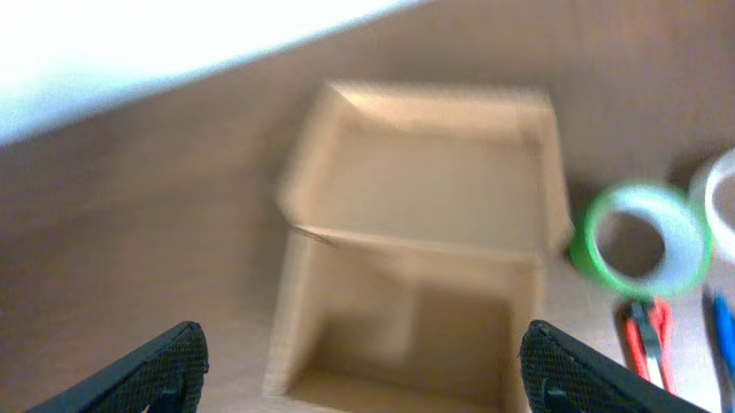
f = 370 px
Which way along the left-right axis of the frame is the hand from the green tape roll at <655, 202>?
left
So in this frame, is the white tape roll at <713, 179> off to the right or the left of the gripper?
right
